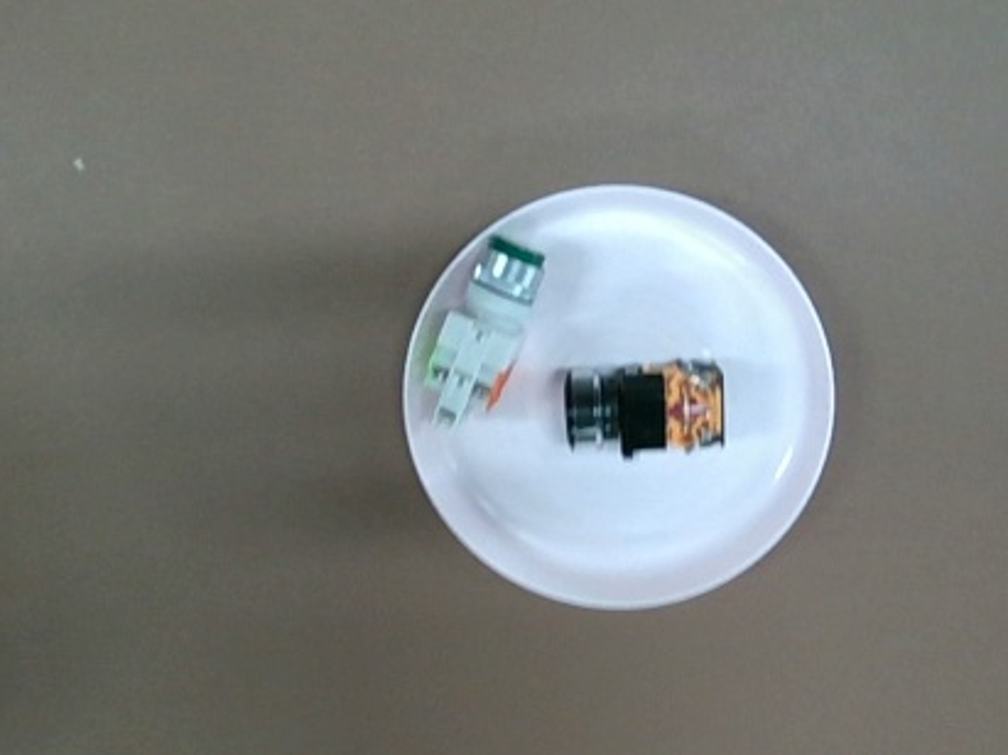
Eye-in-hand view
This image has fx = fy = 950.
[request] Any idea how wide the plate at (656,275) is?
Options: 12 in | 7 in
[reply] 7 in
[request] Guess how far the plate at (656,275) is from the lens.
Options: 16 in | 9 in
[reply] 16 in
